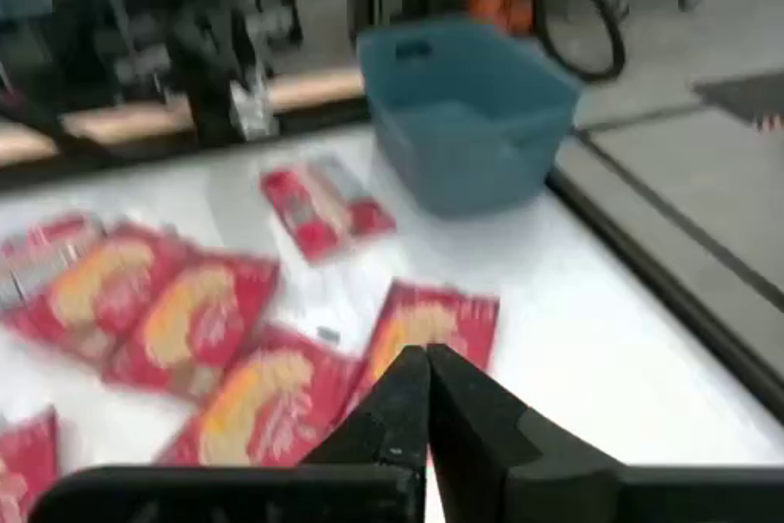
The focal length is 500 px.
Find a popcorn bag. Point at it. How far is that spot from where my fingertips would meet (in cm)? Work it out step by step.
Where the fingertips would meet: at (421, 363), depth ≈ 10.9 cm
Popcorn bag: at (175, 355), depth ≈ 42.0 cm
Ahead = object depth − fingertip depth = 42.0 − 10.9 = 31.1 cm
Right of the fingertips ≈ -17.7 cm
Down from the fingertips ≈ 4.6 cm
Straight-line distance = √(ahead² + right² + down²) = √(31.1² + (-17.7)² + 4.6²) = 36.1 cm
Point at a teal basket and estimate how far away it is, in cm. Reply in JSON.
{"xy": [471, 97], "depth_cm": 68.9}
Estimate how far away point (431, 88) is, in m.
0.676
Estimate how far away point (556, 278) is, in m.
0.488
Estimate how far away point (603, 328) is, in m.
0.443
